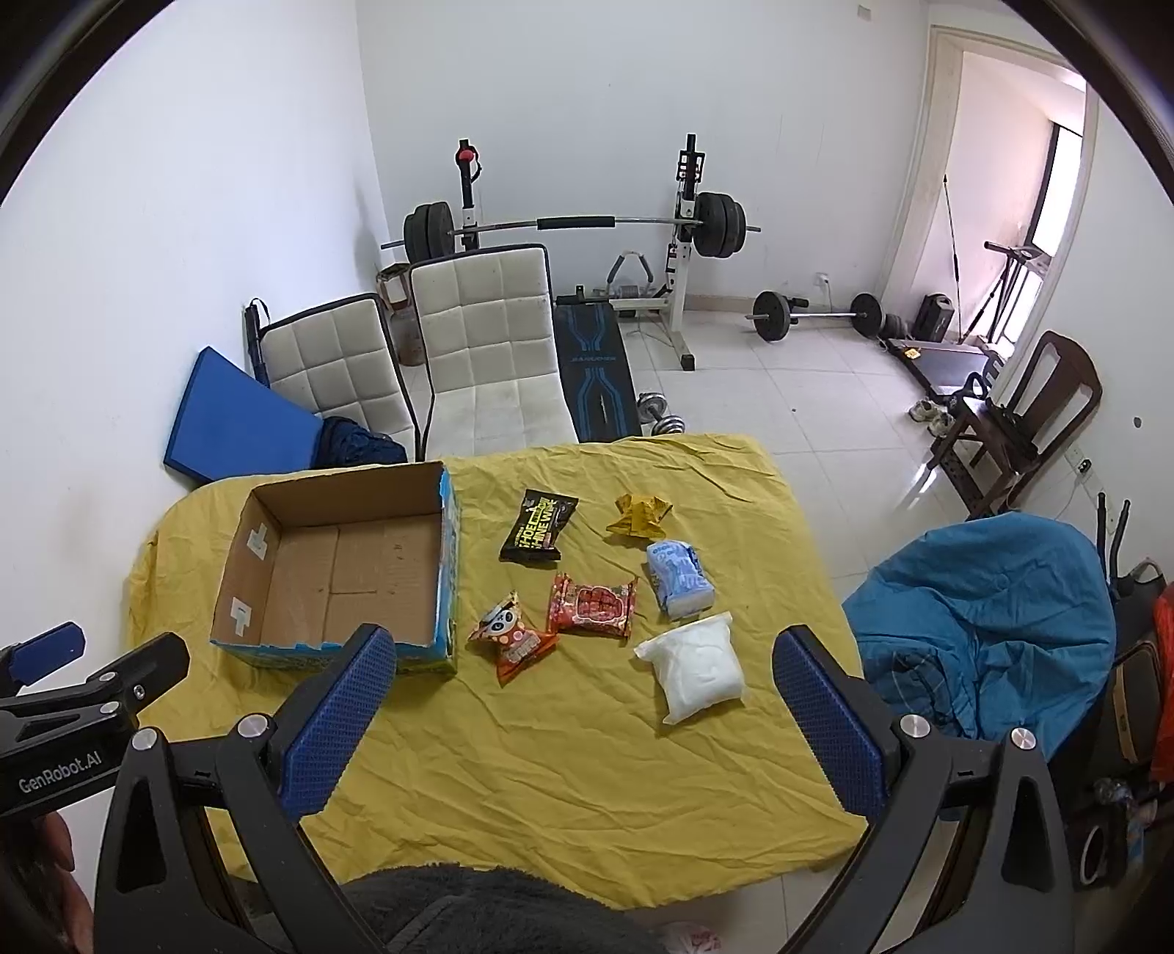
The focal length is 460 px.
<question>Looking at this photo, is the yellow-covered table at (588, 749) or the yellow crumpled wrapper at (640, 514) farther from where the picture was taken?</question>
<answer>the yellow crumpled wrapper</answer>
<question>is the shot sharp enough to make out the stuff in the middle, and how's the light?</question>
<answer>Yes, the middle is reasonably sharp and the room is evenly lit with daylight coming from the right.</answer>
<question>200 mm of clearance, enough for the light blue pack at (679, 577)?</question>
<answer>yes</answer>
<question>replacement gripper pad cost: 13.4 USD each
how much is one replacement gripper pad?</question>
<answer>13.4 USD</answer>
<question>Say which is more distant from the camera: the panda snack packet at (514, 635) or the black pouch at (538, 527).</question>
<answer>the black pouch</answer>
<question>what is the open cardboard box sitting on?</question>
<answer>the yellow cloth</answer>
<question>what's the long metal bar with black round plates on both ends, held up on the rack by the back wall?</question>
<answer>a barbell</answer>
